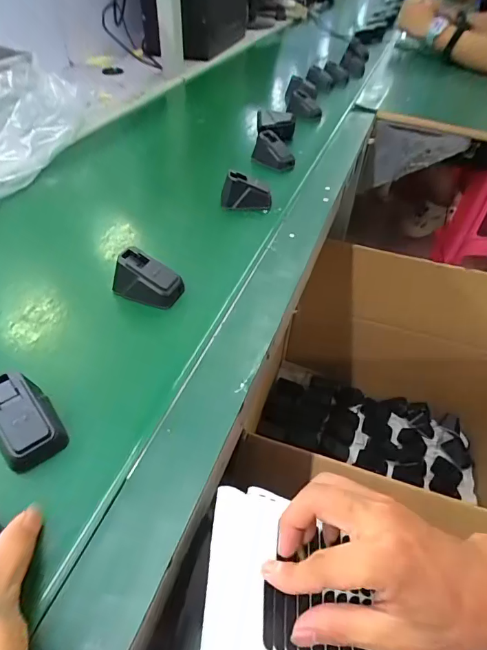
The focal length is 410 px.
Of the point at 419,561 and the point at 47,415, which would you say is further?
the point at 47,415

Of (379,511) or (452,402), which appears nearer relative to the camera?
(379,511)

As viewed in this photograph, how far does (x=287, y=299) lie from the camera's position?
47.1 centimetres

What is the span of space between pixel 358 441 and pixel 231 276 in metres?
0.618

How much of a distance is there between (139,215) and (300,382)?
24.76 inches

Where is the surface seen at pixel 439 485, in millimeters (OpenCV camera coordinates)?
(434, 356, 908)

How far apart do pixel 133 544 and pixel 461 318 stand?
2.481 ft

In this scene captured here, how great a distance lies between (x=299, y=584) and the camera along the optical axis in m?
0.243

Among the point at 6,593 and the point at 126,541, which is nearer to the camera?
the point at 6,593

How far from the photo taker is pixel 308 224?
986 mm

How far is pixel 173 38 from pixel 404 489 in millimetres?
1106

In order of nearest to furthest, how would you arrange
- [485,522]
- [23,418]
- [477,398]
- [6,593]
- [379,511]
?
[6,593]
[379,511]
[23,418]
[485,522]
[477,398]

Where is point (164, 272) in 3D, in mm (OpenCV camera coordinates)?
(-80, -54, 418)

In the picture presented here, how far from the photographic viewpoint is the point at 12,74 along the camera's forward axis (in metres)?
0.657

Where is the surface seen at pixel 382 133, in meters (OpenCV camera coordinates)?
(0.285, -0.393, 0.841)

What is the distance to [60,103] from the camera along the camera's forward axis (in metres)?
0.691

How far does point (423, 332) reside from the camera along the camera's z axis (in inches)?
33.39

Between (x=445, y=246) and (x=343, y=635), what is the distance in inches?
58.89

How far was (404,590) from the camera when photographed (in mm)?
220

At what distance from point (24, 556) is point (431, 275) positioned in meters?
0.738

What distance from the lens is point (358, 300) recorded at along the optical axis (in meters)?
0.838

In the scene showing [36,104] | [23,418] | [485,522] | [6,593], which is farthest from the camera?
[36,104]

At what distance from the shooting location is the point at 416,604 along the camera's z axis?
0.219 m
